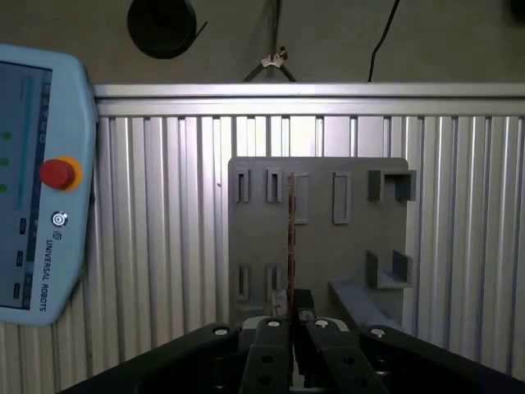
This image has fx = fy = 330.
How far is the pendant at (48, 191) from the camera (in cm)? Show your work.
True size: about 29.0 cm
Edge pixels: (48, 51), (48, 323)
Size in pixels = 323 - 51 = 272 px
Depth = focal length * true size / size in pixels = 330 * 29.0 / 272 = 35.2 cm
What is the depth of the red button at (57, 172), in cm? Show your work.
True size: about 2.9 cm
Edge pixels: (57, 159), (57, 188)
Size in pixels = 188 - 159 = 29 px
Depth = focal length * true size / size in pixels = 330 * 2.9 / 29 = 33.0 cm
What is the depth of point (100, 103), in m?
0.371
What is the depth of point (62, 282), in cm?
34.7
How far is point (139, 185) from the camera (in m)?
0.373
